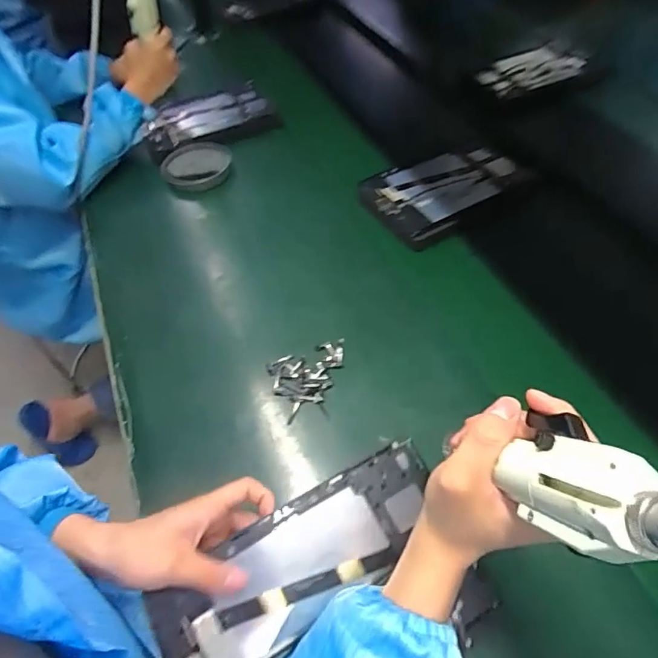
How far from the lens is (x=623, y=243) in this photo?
648 millimetres

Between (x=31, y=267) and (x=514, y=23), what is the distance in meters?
1.333

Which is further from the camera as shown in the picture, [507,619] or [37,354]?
[37,354]

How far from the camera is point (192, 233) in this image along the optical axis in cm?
80.4

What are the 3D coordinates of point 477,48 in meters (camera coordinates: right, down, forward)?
(0.426, -0.804, 1.368)

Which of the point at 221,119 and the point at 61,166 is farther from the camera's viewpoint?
the point at 221,119

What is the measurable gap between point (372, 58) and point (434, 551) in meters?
1.283

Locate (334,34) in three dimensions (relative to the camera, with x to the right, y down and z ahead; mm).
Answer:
(14, -788, 1276)

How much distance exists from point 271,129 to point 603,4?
0.983 m

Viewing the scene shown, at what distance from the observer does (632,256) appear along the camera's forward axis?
642mm

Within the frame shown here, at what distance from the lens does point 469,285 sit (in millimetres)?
709

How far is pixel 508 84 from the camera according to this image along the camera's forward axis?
92.8cm

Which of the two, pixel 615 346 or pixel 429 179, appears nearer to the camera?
pixel 615 346

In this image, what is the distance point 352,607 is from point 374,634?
1.9 centimetres

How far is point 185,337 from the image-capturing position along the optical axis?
2.544 ft

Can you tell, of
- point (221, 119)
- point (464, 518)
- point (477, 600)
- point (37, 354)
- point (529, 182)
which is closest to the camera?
point (464, 518)

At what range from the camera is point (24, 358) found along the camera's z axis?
1.189 meters

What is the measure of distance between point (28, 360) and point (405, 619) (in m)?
1.217

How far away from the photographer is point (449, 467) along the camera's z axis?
26.2 centimetres

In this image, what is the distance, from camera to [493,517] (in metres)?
0.257

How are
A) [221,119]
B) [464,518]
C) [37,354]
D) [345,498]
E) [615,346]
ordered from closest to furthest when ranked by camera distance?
[464,518] < [345,498] < [615,346] < [221,119] < [37,354]

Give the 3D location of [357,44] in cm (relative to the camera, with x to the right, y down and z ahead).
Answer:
(7.6, -74.9, 125.6)

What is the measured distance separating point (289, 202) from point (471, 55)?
3.109ft
